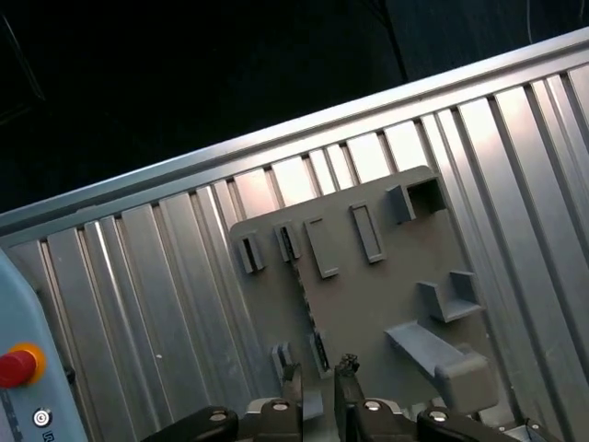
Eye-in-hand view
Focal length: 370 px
Estimate the real-world distance between the grey fixture plate near (368, 304) and pixel (371, 234). Report lengths in millimetres. Roughly is fine.

68 millimetres

Pixel (281, 291) closer than 600 millimetres to the lens? True or false?

true

Pixel (112, 319) is less than 600 millimetres from camera, true? True or false?

true

Figure out whether the grey fixture plate near (368, 304) or pixel (37, 155) is nearer the camera.

the grey fixture plate near (368, 304)

Where along the depth axis is pixel (371, 234), counting from the camera (millimetres)? Roughly is fine.

346 millimetres

